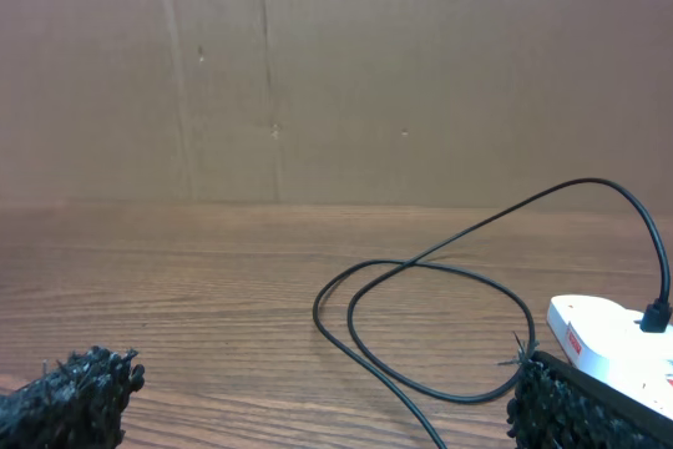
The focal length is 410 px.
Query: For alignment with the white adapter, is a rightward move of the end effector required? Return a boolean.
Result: True
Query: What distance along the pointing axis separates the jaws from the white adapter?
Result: Along the gripper's pointing direction, the white adapter lies ahead of the fingertips by 13.4 cm.
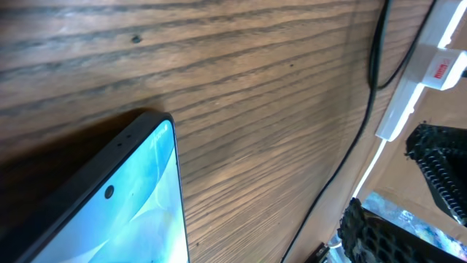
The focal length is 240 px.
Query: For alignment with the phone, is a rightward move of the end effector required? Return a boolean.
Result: False
